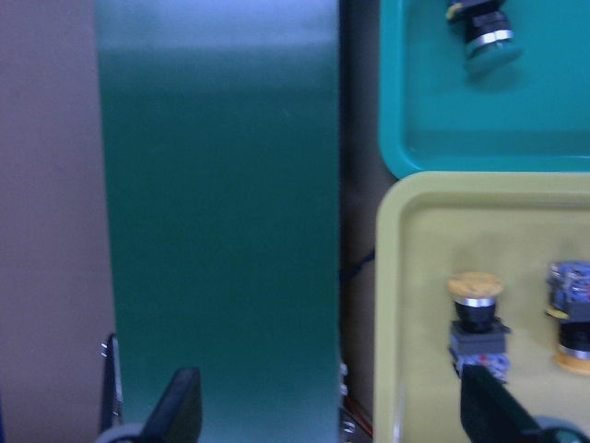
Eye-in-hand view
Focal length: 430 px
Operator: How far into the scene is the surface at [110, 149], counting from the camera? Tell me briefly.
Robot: 269 millimeters, roughly.
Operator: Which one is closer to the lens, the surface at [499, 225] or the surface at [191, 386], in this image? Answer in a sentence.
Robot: The surface at [191, 386] is nearer the lens.
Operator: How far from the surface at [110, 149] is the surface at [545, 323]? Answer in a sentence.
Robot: It comes to 339 millimeters.
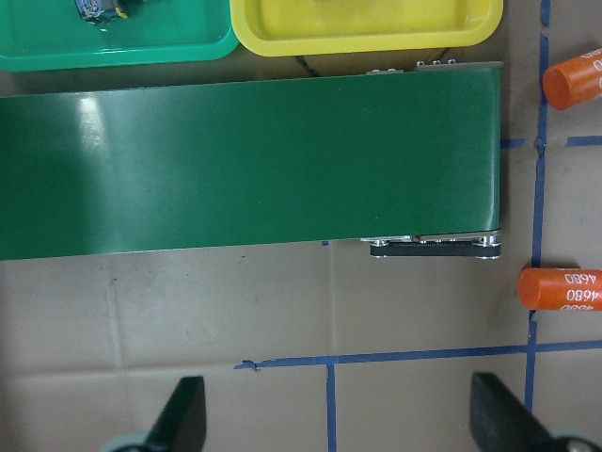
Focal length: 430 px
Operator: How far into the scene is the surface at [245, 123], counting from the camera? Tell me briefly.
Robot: 395 millimeters, roughly.
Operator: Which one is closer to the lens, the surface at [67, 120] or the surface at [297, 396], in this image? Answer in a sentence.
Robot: The surface at [67, 120] is nearer the lens.
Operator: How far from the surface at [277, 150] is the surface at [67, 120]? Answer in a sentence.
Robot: It comes to 190 millimeters.
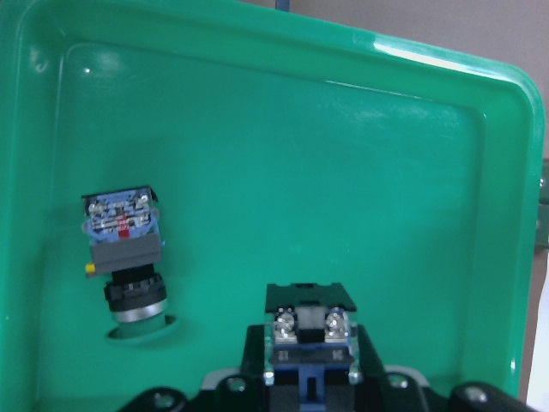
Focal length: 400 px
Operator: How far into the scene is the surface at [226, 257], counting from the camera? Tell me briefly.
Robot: 244 millimeters, roughly.
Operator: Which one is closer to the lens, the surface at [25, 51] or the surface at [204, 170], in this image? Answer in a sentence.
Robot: The surface at [25, 51] is nearer the lens.
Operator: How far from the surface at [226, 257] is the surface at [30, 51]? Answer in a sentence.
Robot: It comes to 148 millimeters.
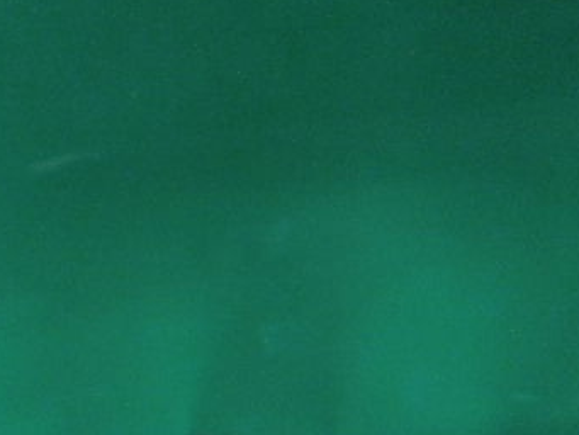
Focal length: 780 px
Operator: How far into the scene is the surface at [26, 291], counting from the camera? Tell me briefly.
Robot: 137 millimeters, roughly.
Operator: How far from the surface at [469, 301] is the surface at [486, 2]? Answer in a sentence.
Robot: It comes to 53 millimeters.
